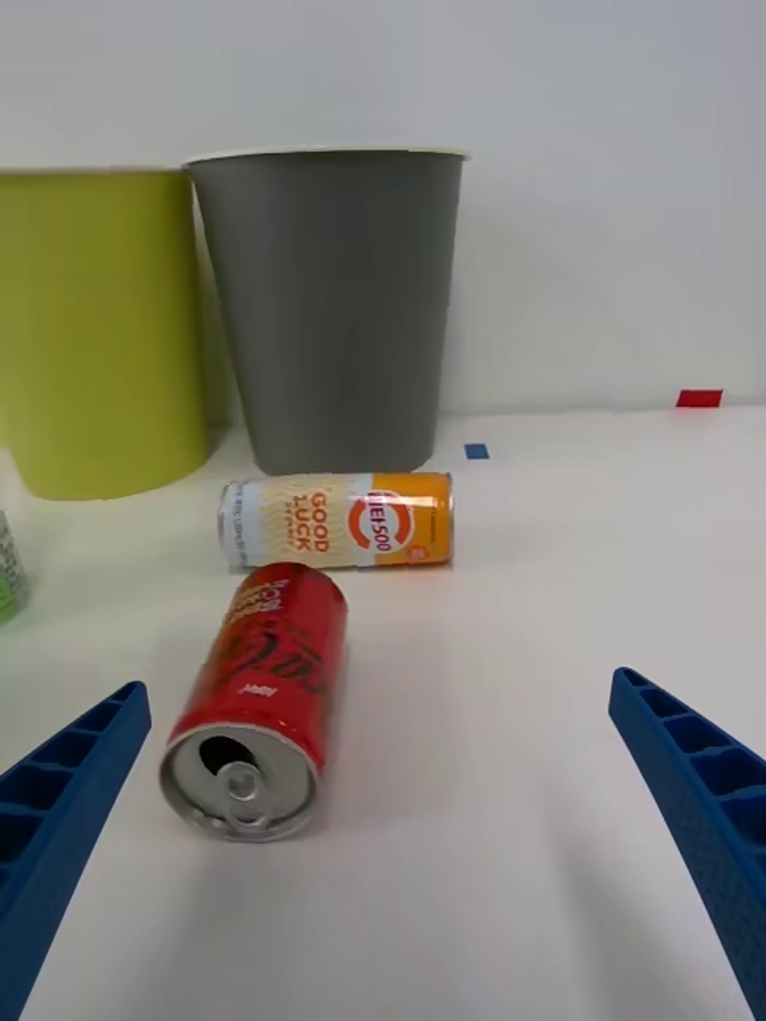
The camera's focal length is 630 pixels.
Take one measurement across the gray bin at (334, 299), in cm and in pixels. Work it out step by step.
Physical size ≈ 16.8 cm
Edge pixels: (222, 311), (446, 311)
Size in pixels = 446 - 222 = 224 px
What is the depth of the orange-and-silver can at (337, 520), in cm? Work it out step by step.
Physical size ≈ 13.0 cm
Edge pixels: (219, 524), (452, 518)
Size in pixels = √((452 - 219)² + (524 - 518)²) = 233 px
Distance = focal length × physical size / size in pixels = 630 × 13.0 / 233 = 35.2 cm
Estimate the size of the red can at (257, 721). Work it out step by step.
Physical size ≈ 10.8 cm
Edge pixels: (222, 836), (305, 566)
Size in pixels = √((305 - 222)² + (836 - 566)²) = 282 px
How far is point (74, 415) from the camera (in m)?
0.454
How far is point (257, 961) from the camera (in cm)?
17.7
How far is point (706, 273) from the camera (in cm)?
57.5
